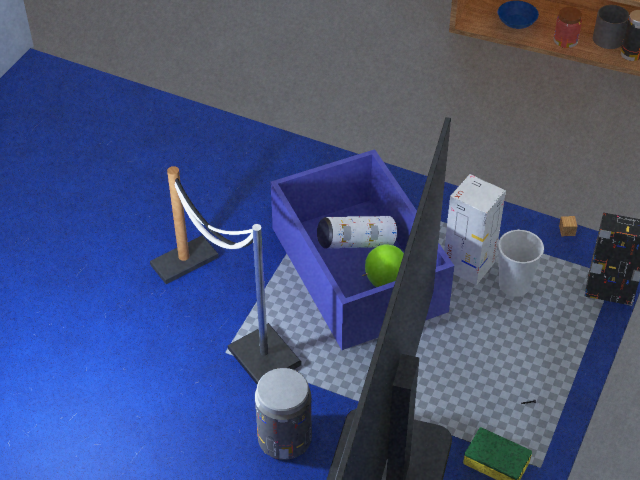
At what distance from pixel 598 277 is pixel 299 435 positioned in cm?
59.0

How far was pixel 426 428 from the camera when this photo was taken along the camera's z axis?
6.340ft

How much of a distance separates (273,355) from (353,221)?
265mm

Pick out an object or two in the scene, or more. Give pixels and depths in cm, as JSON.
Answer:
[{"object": "block", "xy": [568, 226], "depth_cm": 220.2}, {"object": "jar", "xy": [283, 413], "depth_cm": 181.5}]

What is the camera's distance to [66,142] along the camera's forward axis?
7.834 feet

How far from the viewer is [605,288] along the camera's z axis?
2095 mm

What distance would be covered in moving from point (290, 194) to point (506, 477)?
2.071ft

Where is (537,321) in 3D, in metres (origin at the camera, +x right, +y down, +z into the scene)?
(0.367, 0.137, 2.087)

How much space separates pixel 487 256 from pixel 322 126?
137.4 centimetres

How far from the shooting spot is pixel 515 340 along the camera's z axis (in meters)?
2.060

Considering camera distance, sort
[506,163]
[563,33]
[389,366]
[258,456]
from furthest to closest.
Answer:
1. [563,33]
2. [506,163]
3. [258,456]
4. [389,366]

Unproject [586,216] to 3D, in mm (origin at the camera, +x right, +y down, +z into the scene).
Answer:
(687, -61, 3189)

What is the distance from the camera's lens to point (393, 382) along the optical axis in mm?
1661

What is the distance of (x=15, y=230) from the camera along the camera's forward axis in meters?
2.233

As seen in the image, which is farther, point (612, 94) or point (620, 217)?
point (612, 94)

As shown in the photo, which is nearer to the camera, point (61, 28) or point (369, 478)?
point (369, 478)

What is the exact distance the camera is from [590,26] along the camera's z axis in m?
3.688

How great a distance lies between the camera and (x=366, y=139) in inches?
133.28
